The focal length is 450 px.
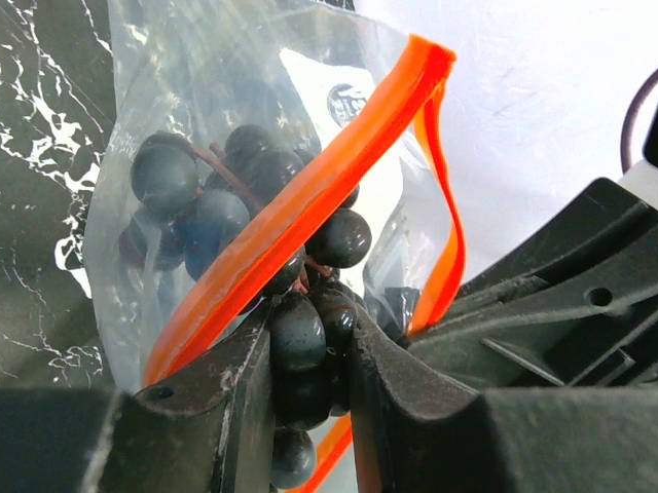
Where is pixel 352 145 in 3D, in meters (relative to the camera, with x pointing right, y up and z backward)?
(0.006, 0.026, -0.116)

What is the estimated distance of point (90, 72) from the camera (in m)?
0.293

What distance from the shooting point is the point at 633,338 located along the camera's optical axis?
0.584ft

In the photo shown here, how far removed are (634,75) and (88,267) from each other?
0.658 metres

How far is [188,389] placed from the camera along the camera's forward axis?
72 mm

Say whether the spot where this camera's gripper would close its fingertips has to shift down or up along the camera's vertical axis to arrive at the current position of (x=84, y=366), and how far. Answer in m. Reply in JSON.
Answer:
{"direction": "down", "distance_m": 0.062}

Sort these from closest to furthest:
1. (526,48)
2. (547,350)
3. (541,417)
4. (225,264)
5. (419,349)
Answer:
(541,417) < (225,264) < (419,349) < (547,350) < (526,48)

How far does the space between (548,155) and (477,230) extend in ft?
0.542

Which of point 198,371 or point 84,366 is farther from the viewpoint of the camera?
point 84,366

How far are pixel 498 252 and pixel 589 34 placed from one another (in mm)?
345

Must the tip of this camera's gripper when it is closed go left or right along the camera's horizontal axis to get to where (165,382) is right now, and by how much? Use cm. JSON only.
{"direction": "left", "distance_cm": 2.3}

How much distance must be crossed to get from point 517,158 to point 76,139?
602 millimetres

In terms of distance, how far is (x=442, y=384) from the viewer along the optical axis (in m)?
0.078

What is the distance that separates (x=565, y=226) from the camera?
19.0 cm

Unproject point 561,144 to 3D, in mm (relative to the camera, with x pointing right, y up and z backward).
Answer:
(334, 147, -643)

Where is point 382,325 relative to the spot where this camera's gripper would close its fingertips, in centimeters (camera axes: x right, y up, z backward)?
(2.5, -0.9, -1.5)

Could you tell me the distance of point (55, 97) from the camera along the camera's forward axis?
273 mm

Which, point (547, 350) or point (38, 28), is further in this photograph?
point (38, 28)

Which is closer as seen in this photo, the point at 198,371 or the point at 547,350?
the point at 198,371

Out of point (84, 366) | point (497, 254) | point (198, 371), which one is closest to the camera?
point (198, 371)

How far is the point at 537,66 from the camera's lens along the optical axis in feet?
2.005

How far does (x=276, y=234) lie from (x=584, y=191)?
0.149 m

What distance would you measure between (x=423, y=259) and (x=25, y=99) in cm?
25.3

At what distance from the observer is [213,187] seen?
13.4 cm

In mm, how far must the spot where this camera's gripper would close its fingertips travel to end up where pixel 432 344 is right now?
48

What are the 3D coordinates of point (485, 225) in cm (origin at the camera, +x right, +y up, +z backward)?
(26.4, 3.6, -75.4)

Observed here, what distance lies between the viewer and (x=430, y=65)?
11.2 centimetres
